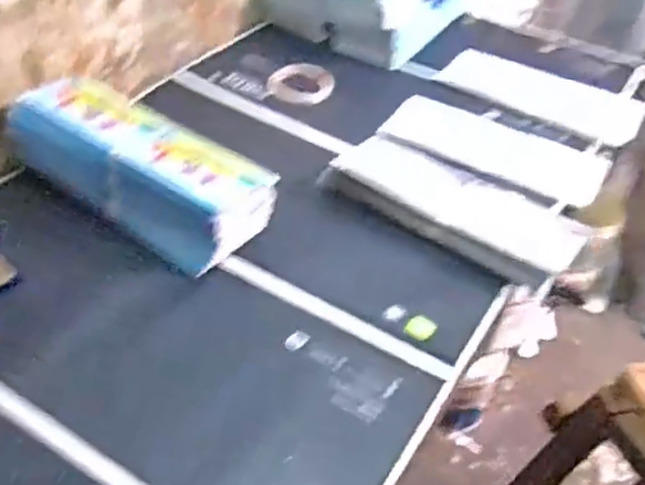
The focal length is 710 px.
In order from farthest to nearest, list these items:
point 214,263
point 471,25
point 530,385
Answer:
point 530,385, point 471,25, point 214,263

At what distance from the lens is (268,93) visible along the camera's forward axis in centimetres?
115.3

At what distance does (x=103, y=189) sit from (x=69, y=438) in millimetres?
322

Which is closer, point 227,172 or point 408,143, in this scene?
point 227,172

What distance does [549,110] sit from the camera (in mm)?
1199

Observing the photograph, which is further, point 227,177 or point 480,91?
point 480,91

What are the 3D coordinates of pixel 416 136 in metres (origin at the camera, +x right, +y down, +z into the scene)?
(0.141, -0.160, 1.091)

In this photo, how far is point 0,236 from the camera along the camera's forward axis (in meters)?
0.820

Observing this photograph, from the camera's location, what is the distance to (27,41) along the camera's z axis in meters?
0.910

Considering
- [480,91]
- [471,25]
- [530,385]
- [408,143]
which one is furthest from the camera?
[530,385]

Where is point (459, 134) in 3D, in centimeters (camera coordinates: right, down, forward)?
(20.9, -16.5, 110.6)

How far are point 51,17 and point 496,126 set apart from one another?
666 mm

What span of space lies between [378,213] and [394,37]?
0.475 metres

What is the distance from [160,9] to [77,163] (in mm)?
368

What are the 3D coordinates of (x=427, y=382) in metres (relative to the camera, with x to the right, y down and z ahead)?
(0.108, 0.144, 0.732)

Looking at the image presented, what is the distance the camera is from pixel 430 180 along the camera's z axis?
947mm

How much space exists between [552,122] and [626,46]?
37.87 inches

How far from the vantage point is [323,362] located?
0.748 metres

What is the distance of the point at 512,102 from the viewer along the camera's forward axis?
122.3cm

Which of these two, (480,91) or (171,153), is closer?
(171,153)

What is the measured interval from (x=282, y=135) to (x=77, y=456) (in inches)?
21.35

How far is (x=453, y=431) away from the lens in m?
1.635

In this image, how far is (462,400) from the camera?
1.596m
